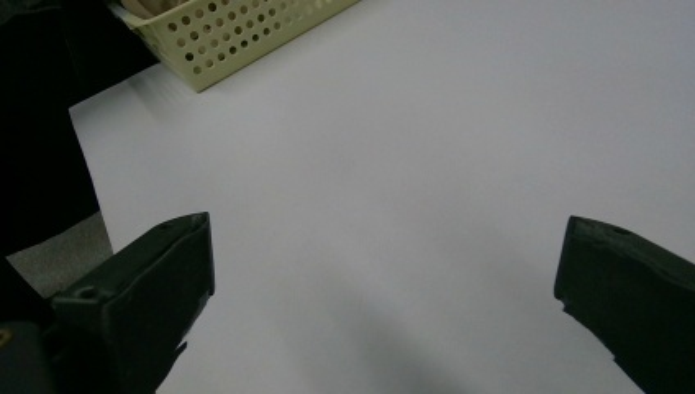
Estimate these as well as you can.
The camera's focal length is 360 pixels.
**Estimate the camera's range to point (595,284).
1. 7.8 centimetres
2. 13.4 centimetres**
1

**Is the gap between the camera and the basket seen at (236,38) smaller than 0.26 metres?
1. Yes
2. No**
2

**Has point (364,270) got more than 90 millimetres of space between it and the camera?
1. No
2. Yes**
2

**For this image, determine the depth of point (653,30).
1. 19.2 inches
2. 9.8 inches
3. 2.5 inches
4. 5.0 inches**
2

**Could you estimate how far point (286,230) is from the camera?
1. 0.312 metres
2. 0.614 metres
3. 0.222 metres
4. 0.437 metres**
3

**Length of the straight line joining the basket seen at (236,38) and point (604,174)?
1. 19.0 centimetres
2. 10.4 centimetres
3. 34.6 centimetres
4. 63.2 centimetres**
3

